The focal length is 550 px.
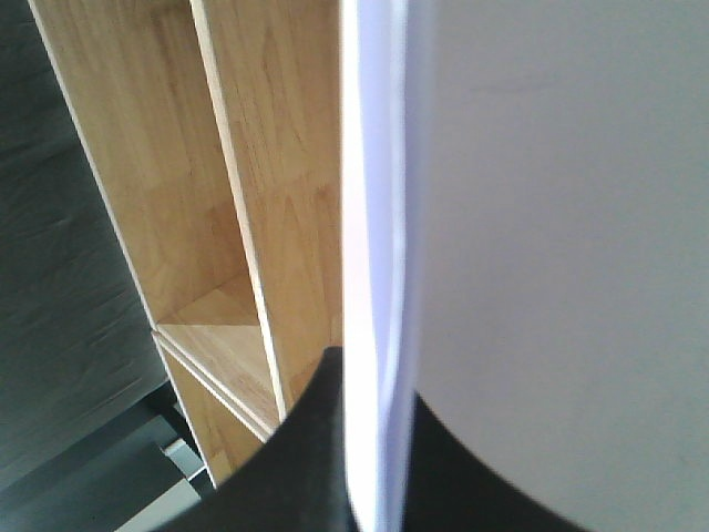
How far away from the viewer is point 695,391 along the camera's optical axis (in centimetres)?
29.0

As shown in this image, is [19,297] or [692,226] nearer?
[692,226]

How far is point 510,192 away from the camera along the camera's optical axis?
0.974 ft

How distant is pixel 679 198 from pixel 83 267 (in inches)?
42.68

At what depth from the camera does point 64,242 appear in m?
1.061

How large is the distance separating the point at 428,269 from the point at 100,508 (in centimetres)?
139.2

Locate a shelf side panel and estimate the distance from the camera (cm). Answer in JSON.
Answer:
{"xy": [277, 200], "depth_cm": 43.5}

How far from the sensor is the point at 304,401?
0.301 feet

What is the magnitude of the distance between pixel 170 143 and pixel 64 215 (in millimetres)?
523

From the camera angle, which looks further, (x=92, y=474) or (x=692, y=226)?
(x=92, y=474)

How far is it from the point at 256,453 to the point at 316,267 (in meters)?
0.423

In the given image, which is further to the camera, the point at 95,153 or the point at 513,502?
the point at 95,153

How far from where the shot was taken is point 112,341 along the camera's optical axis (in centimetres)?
120.1

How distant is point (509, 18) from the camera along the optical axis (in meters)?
0.253

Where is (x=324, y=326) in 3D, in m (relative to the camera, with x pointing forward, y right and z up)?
(0.546, -0.028, -0.076)

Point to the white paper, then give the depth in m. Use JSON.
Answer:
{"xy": [554, 222], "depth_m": 0.299}

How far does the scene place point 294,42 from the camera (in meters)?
0.391

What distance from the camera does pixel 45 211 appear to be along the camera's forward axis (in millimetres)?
1017

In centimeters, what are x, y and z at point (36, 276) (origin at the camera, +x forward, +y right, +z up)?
(105.2, -60.0, -5.0)
